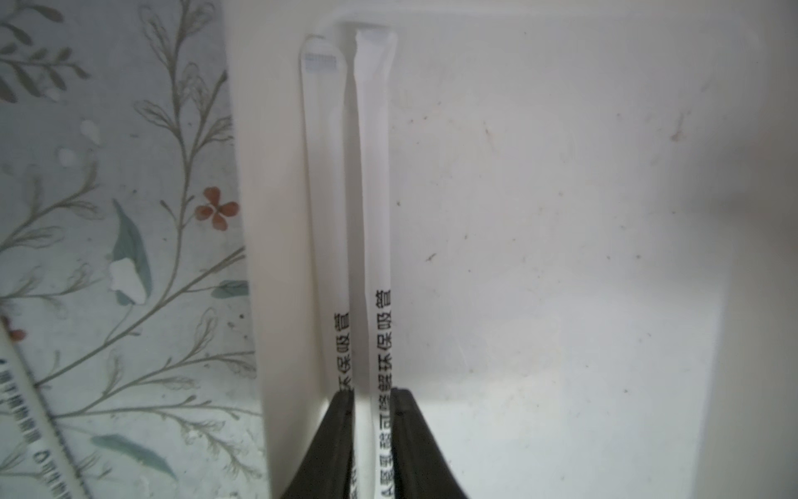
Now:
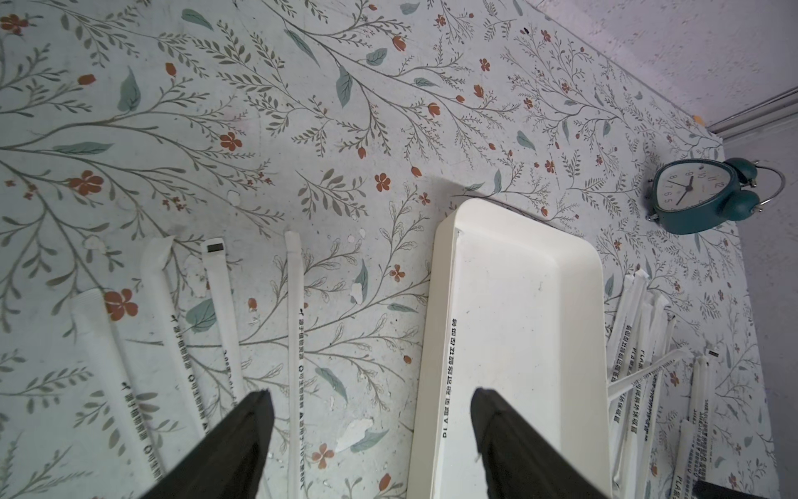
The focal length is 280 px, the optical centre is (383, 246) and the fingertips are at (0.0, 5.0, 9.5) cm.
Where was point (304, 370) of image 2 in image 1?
[67, 444]
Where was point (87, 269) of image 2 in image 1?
out of view
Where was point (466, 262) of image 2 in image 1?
[414, 124]
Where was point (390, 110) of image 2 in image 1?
out of view
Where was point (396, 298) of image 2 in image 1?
[229, 270]
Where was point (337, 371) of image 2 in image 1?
[138, 434]
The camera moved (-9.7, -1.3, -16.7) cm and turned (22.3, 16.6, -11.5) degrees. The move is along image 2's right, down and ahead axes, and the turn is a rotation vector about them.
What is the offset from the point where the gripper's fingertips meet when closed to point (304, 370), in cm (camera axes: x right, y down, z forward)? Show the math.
In image 1: (67, 444)
Lens distortion: small
With the camera's turn undone = (67, 444) rotated by (-22.3, -16.6, 11.5) degrees = (-854, 839)
Parallax in x = -854 - 304 = -1158 px
Pixels from centre = -854 - 383 = -1237 px
Depth = (focal length * move right - pixels from centre * move ahead) / parallax = (280 * (-9.7) - (-1237) * (-16.7)) / (-1158) = (-2716 - 20657.9) / (-1158) = -23373.9 / (-1158) = 20.2 cm
Right of the camera ≈ -5.7 cm
Down from the camera ≈ 8.4 cm
Offset = (right, down, depth) - fingertips = (-5.7, 8.4, 20.2) - (0.0, 5.0, 9.5) = (-5.7, 3.4, 10.7) cm
Between the fingers? no
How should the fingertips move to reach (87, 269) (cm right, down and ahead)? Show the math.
In image 1: out of view, so can't triangulate
Estimated depth ≈ 16.5 cm
Right of the camera = (x - centre x) * depth / focal length = (87 - 383) * 16.5 / 280 = -17.4 cm
Down from the camera = (y - centre y) * depth / focal length = (269 - 246) * 16.5 / 280 = 1.4 cm
Offset = (right, down, depth) - fingertips = (-17.4, 1.4, 16.5) - (0.0, 5.0, 9.5) = (-17.4, -3.6, 7.0) cm
Between the fingers? no
